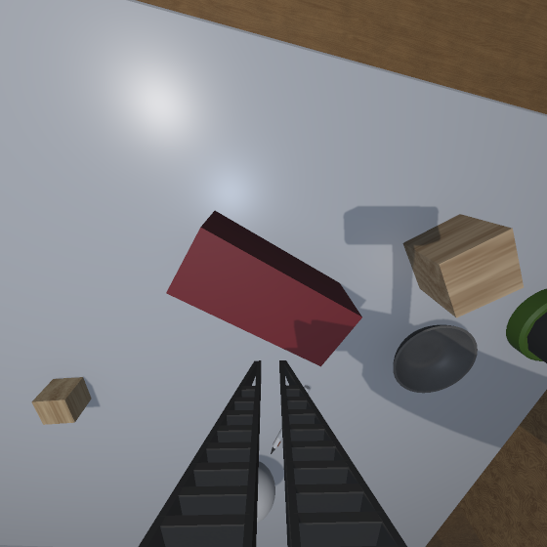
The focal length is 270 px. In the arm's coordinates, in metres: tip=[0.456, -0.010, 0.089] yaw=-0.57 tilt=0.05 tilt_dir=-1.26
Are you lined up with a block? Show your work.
Block: pixel (264, 290)
Where the gripper would land: (266, 298)
Offset right in the image ~ -0.002 m
Offset up in the image ~ 0.006 m
Image right, in the arm's axes = (cos(yaw), sin(yaw)) = (cos(-0.57), sin(-0.57)) = (0.842, -0.540)
Image up, in the arm's axes = (-sin(yaw), cos(yaw)) = (0.540, 0.842)
Move = offset right * image right + offset up * image up = -0.002 * (0.842, -0.540) + 0.006 * (0.540, 0.842) = (0.002, 0.006) m
New position = tip + move = (0.456, -0.010) + (0.002, 0.006) = (0.458, -0.004) m
Length of the move = sqrt(0.002**2 + 0.006**2) = 0.006 m
Lined up (within 0.02 m)? 0.006 < 0.02, so yes
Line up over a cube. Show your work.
Cube: pixel (62, 400)
Where the gripper would land: (266, 298)
Offset right in the image ~ -0.212 m
Offset up in the image ~ -0.132 m
Image right, in the arm's axes = (cos(yaw), sin(yaw)) = (cos(-0.57), sin(-0.57)) = (0.842, -0.540)
Image up, in the arm's axes = (-sin(yaw), cos(yaw)) = (0.540, 0.842)
Move = offset right * image right + offset up * image up = -0.212 * (0.842, -0.540) + (-0.132) * (0.540, 0.842) = (-0.250, 0.003) m
New position = tip + move = (0.456, -0.010) + (-0.250, 0.003) = (0.206, -0.007) m
Length of the move = sqrt((-0.250)**2 + 0.003**2) = 0.250 m
Lined up already (within 0.02 m)? 0.250 >= 0.02, so no
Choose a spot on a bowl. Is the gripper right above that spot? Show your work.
Bowl: pixel (434, 357)
Where the gripper would land: (266, 298)
Offset right in the image ~ 0.200 m
Offset up in the image ~ -0.120 m
Image right, in the arm's axes = (cos(yaw), sin(yaw)) = (cos(-0.57), sin(-0.57)) = (0.842, -0.540)
Image up, in the arm's axes = (-sin(yaw), cos(yaw)) = (0.540, 0.842)
Move = offset right * image right + offset up * image up = 0.200 * (0.842, -0.540) + (-0.120) * (0.540, 0.842) = (0.104, -0.209) m
New position = tip + move = (0.456, -0.010) + (0.104, -0.209) = (0.560, -0.219) m
Length of the move = sqrt(0.104**2 + (-0.209)**2) = 0.233 m
Lined up (within 0.02 m)? 0.233 >= 0.02, so no
